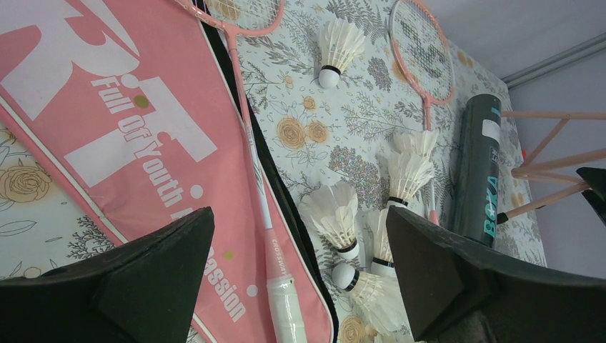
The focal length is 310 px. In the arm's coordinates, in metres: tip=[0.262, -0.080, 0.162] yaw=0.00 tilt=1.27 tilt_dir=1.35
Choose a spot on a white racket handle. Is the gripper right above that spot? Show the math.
White racket handle: pixel (286, 317)
Where the gripper would land: (206, 240)
Error right in the image: about 0.068 m
Error up in the image: about -0.061 m
Image right, in the arm's axes = (cos(yaw), sin(yaw)) = (cos(0.00), sin(0.00)) = (1.000, 0.000)
Image up, in the arm's axes = (-sin(yaw), cos(yaw)) = (0.000, 1.000)
Move = error right * image right + error up * image up = 0.068 * (1.000, 0.000) + (-0.061) * (0.000, 1.000) = (0.068, -0.061) m
Target = tip + move = (0.262, -0.080) + (0.068, -0.061) = (0.330, -0.141) m
Length of the move = sqrt(0.068^2 + (-0.061)^2) = 0.091 m
Lined up (within 0.02 m)? 0.091 >= 0.02, so no
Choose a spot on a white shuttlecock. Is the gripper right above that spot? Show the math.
White shuttlecock: pixel (341, 36)
Where the gripper would land: (206, 240)
Error right in the image: about 0.134 m
Error up in the image: about 0.260 m
Image right, in the arm's axes = (cos(yaw), sin(yaw)) = (cos(0.00), sin(0.00)) = (1.000, 0.000)
Image up, in the arm's axes = (-sin(yaw), cos(yaw)) = (0.000, 1.000)
Move = error right * image right + error up * image up = 0.134 * (1.000, 0.000) + 0.260 * (0.000, 1.000) = (0.134, 0.260) m
Target = tip + move = (0.262, -0.080) + (0.134, 0.260) = (0.396, 0.180) m
Length of the move = sqrt(0.134^2 + 0.260^2) = 0.292 m
Lined up (within 0.02 m)? 0.292 >= 0.02, so no
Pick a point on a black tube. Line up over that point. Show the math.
Black tube: pixel (476, 185)
Where the gripper would land: (206, 240)
Error right in the image: about 0.422 m
Error up in the image: about 0.115 m
Image right, in the arm's axes = (cos(yaw), sin(yaw)) = (cos(0.00), sin(0.00)) = (1.000, 0.000)
Image up, in the arm's axes = (-sin(yaw), cos(yaw)) = (0.000, 1.000)
Move = error right * image right + error up * image up = 0.422 * (1.000, 0.000) + 0.115 * (0.000, 1.000) = (0.422, 0.115) m
Target = tip + move = (0.262, -0.080) + (0.422, 0.115) = (0.684, 0.035) m
Length of the move = sqrt(0.422^2 + 0.115^2) = 0.437 m
Already lined up (within 0.02 m)? 0.437 >= 0.02, so no
